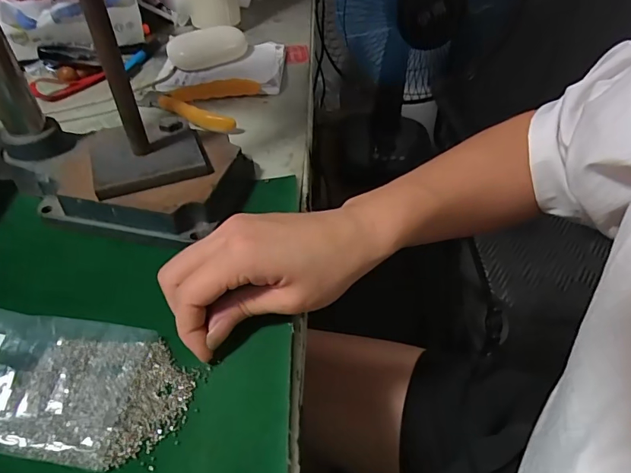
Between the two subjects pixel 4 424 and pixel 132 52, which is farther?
pixel 132 52

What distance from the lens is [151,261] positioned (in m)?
0.314

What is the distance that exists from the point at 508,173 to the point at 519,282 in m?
0.522

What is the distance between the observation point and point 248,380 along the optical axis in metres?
0.250

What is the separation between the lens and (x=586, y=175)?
0.267 metres

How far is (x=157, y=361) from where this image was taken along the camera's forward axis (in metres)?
0.260

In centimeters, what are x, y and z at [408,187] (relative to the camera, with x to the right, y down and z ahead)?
(6.3, -3.3, 29.7)

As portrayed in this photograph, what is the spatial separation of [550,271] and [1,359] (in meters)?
0.814

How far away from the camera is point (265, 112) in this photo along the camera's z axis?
46.9 centimetres

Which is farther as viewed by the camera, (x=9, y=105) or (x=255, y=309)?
(x=9, y=105)

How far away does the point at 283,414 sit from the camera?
0.765 ft

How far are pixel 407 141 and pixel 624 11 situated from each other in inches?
22.85

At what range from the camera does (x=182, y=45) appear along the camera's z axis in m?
0.511

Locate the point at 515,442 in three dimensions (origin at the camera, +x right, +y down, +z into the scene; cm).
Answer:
(15.4, 15.8, 33.8)

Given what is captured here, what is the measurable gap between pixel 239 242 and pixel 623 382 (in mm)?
180

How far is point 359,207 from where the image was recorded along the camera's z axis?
278 mm

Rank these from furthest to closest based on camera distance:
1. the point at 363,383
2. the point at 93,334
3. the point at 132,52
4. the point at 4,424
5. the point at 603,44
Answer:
the point at 603,44
the point at 132,52
the point at 363,383
the point at 93,334
the point at 4,424

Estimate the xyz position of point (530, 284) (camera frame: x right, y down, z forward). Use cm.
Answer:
(38.3, 8.5, 78.5)

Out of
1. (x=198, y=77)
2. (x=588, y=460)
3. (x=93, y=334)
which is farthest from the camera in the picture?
(x=198, y=77)

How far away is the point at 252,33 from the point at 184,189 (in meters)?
0.400

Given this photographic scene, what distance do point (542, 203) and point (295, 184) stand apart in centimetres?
19.6

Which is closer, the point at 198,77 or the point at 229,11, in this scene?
the point at 198,77

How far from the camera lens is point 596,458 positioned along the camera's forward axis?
162 millimetres
